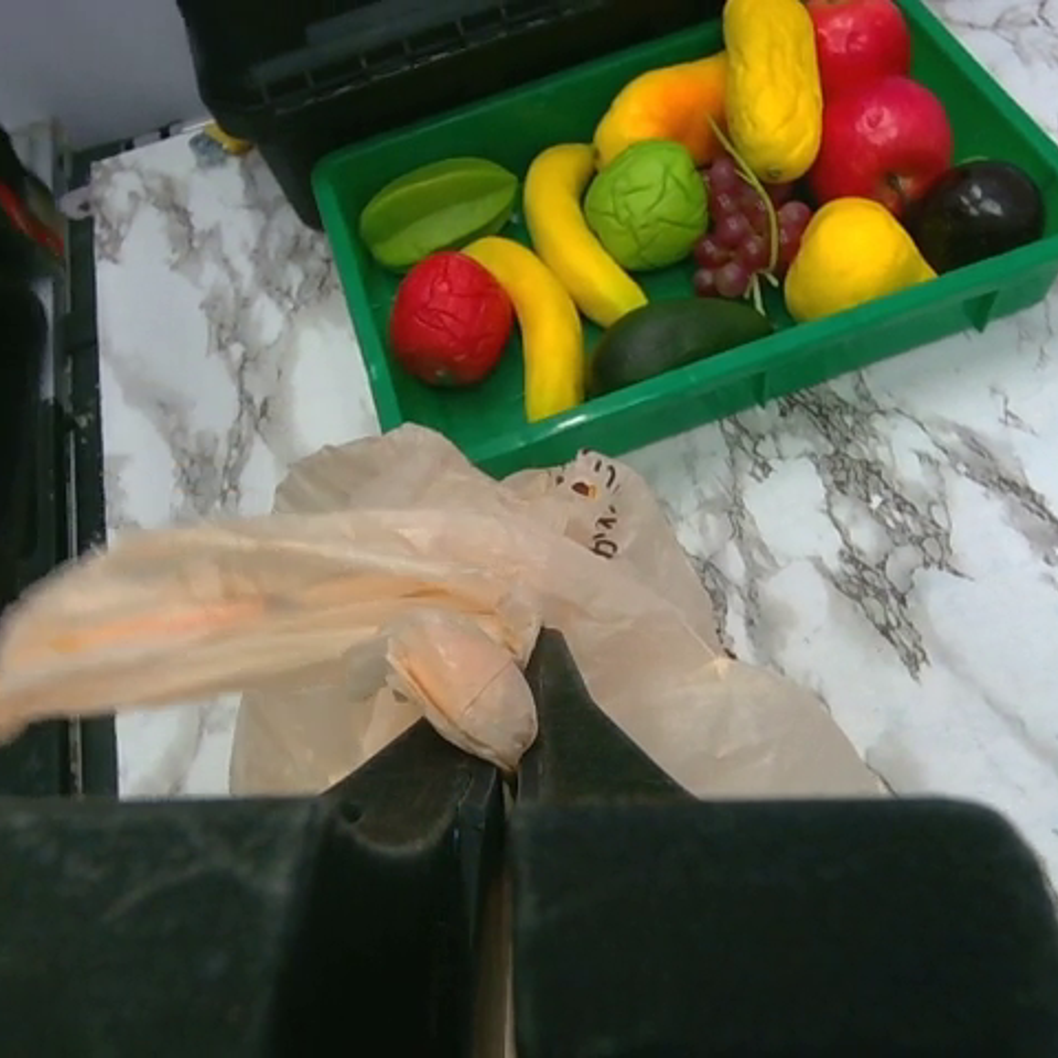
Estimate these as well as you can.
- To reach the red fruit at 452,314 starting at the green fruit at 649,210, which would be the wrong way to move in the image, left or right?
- Right.
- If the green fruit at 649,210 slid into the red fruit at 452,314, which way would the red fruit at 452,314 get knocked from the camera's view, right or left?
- Left.
